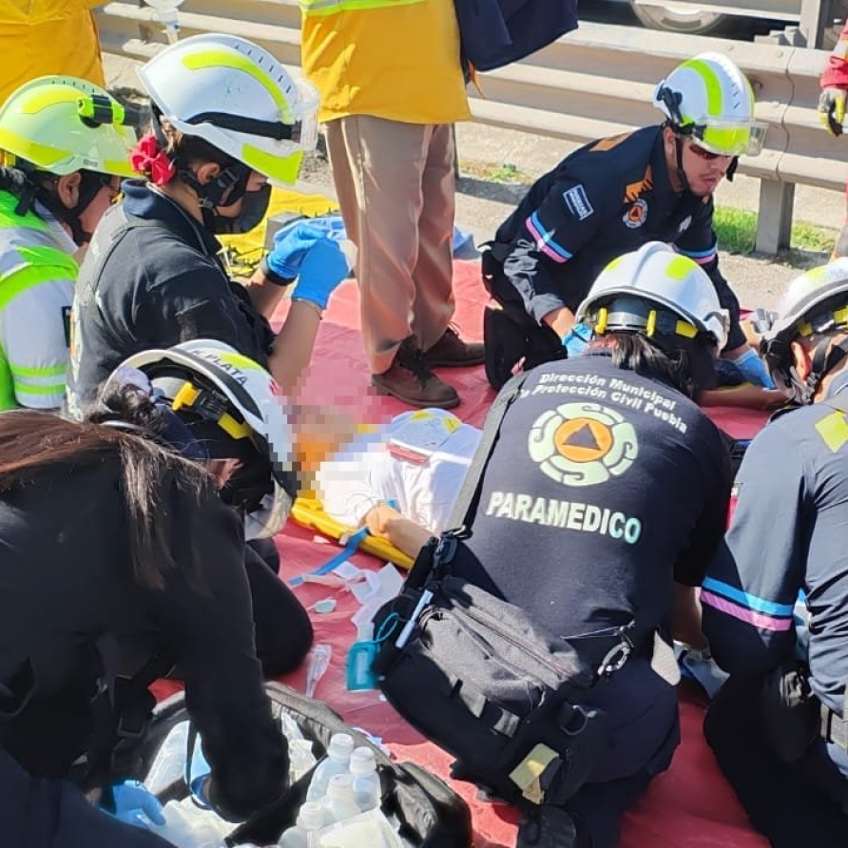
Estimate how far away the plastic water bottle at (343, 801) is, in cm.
229.5
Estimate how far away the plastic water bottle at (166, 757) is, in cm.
257.0
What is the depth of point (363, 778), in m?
2.355
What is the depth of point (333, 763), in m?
2.422
